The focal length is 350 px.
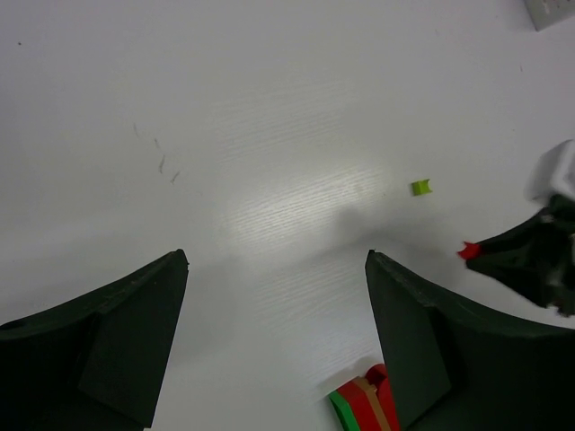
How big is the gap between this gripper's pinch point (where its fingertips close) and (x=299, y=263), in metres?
0.217

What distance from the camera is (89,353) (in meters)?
0.078

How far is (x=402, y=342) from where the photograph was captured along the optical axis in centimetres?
10.3

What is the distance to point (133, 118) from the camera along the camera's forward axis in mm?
329

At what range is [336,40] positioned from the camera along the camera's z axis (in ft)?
1.292

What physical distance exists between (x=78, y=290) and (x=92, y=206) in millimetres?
75

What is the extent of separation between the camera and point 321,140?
380mm

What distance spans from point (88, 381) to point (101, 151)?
290mm

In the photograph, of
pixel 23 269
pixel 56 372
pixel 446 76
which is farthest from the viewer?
pixel 446 76

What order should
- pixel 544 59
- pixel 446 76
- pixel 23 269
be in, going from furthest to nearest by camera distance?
pixel 544 59
pixel 446 76
pixel 23 269

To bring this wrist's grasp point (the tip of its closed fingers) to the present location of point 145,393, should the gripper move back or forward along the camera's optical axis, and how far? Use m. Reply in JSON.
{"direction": "back", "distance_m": 0.041}

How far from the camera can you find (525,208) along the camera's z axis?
45.1 centimetres

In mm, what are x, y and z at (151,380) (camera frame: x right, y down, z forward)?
(-45, 53, 112)

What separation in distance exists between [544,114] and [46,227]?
1.967 feet

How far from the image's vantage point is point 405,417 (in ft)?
0.335

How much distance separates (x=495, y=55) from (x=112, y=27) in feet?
1.495

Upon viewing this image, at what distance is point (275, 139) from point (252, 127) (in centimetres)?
2.6

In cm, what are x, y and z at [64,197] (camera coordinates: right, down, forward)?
(-20.1, -1.7, 30.9)

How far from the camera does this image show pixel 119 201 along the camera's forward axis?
321 mm

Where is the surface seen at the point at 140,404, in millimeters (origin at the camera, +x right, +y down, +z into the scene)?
(-45, 57, 105)

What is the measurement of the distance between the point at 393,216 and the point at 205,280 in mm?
215

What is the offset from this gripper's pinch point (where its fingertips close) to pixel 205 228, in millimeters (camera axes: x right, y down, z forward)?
(-76, -6, 191)

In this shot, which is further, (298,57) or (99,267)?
(298,57)

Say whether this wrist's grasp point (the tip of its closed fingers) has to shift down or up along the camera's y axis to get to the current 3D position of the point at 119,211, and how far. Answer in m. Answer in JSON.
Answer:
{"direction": "up", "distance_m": 0.022}

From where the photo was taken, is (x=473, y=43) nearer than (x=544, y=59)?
Yes

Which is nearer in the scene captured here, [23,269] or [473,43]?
[23,269]

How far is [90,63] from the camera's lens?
1.057 ft
